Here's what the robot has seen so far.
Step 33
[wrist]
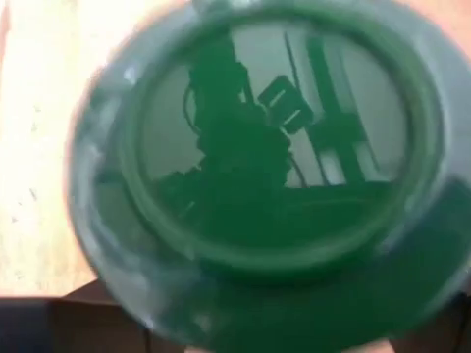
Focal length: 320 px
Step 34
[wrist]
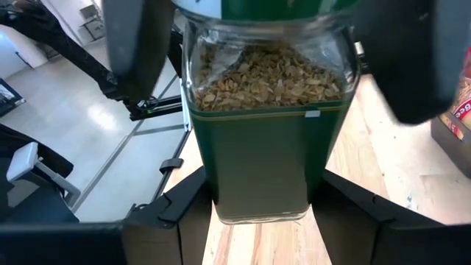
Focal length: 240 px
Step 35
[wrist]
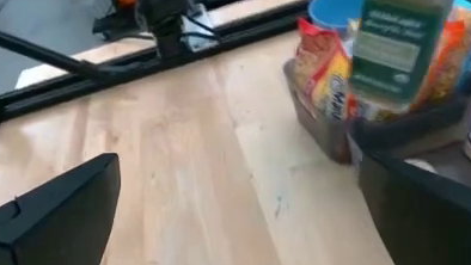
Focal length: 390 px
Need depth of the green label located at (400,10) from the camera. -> 21.9 centimeters.
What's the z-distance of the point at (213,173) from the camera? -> 51.0 centimeters.
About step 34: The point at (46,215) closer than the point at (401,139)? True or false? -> False.
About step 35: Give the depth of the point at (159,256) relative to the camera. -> 43.6 centimeters.
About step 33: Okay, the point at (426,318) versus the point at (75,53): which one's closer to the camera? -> The point at (426,318).
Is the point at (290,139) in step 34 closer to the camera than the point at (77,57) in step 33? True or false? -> True.
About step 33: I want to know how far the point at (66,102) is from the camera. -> 17.9 centimeters.
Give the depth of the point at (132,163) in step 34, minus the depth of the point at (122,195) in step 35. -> 150.2 centimeters.
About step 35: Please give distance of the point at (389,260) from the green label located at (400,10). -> 25.6 centimeters.
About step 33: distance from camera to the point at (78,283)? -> 13.9 centimeters.
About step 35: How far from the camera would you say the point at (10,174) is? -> 59.0 centimeters.
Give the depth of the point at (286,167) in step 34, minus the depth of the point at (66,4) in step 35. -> -324.3 centimeters.
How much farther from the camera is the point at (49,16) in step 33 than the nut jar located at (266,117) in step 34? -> 14.4 centimeters.
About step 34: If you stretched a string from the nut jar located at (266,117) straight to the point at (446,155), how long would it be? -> 43.0 centimeters.
